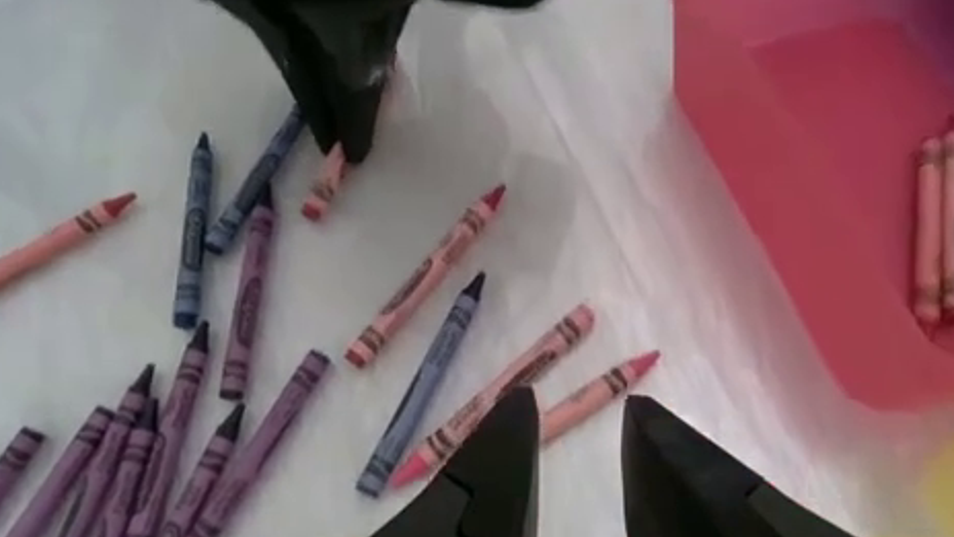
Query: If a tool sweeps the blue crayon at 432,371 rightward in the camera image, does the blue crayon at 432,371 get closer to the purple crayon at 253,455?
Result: no
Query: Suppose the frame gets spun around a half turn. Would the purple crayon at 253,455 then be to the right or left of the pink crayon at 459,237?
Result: right
